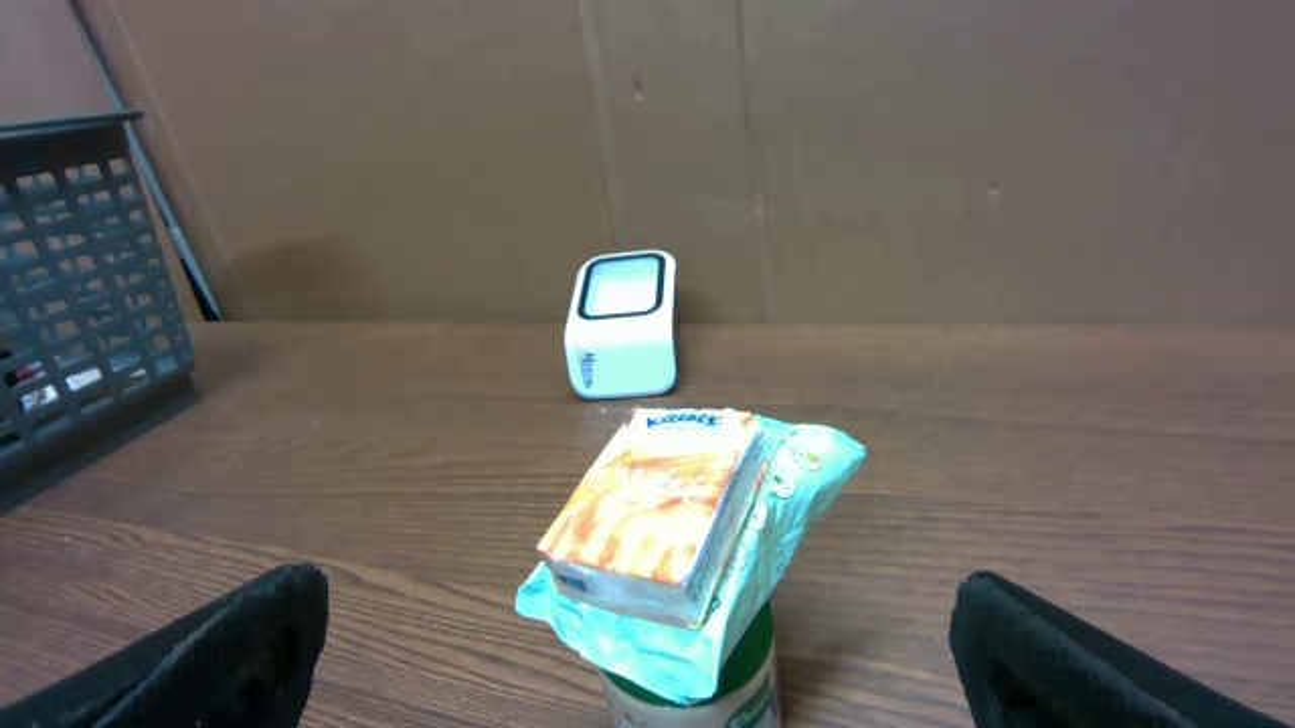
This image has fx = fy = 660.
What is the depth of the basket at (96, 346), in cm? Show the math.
Physical size ~ 26.3 cm
Edge pixels: (97, 118), (97, 421)
Size in the image = 421 - 118 = 303 px
Depth = focal length * physical size / size in the image = 660 * 26.3 / 303 = 57.3 cm
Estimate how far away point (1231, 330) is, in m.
0.50
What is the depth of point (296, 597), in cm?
8.8
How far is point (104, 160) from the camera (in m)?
0.57
